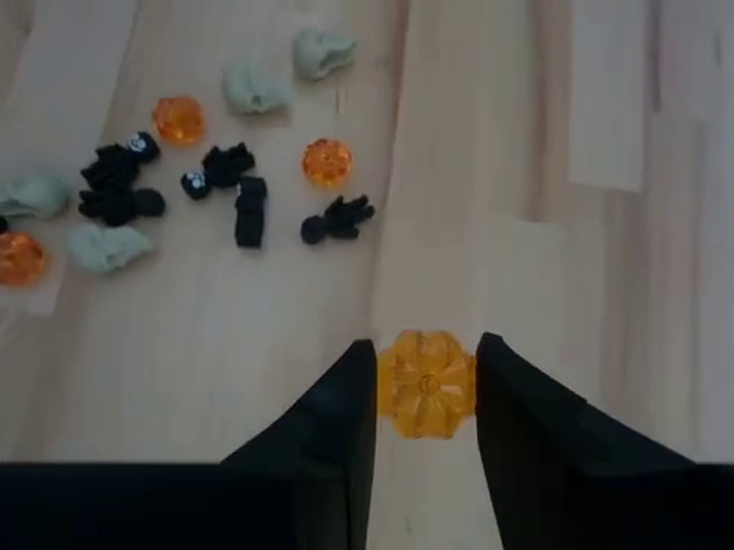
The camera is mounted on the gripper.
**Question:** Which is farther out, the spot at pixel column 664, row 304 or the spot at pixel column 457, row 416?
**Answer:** the spot at pixel column 664, row 304

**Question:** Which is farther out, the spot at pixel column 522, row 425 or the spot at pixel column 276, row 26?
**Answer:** the spot at pixel column 276, row 26

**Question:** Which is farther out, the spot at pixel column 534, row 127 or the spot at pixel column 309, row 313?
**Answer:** the spot at pixel column 534, row 127

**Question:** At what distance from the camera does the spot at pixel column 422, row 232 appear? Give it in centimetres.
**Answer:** 24.3 cm

